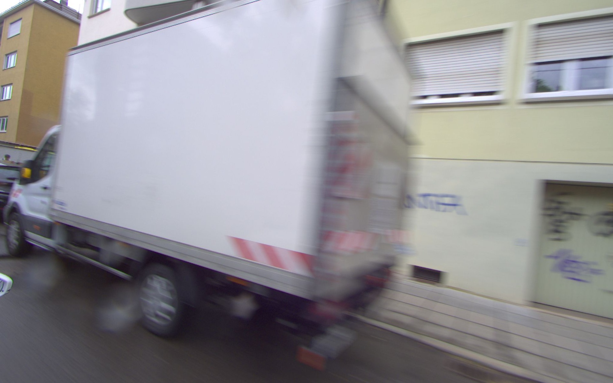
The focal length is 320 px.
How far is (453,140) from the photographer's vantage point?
6.60 metres

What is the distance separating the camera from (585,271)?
5.71 metres

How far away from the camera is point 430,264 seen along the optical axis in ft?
21.8

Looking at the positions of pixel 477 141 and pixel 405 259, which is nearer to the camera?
pixel 405 259

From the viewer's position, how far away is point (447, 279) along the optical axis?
21.2 ft

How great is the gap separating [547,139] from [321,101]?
563 centimetres

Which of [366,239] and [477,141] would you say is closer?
[366,239]

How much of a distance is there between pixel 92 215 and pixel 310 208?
296 cm

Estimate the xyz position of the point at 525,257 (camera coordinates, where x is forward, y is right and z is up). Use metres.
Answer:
(5.82, 4.03, -1.02)

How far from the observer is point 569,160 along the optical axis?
564cm

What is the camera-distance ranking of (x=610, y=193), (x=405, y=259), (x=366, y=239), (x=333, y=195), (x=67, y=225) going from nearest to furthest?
(x=333, y=195) → (x=366, y=239) → (x=405, y=259) → (x=67, y=225) → (x=610, y=193)

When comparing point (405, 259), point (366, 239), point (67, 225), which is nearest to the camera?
point (366, 239)

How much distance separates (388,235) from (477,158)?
14.0 feet

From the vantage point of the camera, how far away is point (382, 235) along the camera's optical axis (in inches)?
114

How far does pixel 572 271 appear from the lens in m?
5.80

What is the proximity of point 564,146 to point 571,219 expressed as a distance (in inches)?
52.2

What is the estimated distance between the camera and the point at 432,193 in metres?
6.73

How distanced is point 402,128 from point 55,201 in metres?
4.60

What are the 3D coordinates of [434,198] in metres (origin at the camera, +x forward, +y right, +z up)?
(6.72, 2.70, 0.03)

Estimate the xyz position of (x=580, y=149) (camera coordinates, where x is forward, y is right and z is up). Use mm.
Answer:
(5565, 4814, 868)

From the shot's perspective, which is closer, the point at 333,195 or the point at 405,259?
the point at 333,195

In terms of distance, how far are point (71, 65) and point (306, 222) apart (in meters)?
4.24

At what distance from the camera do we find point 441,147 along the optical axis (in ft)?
22.0
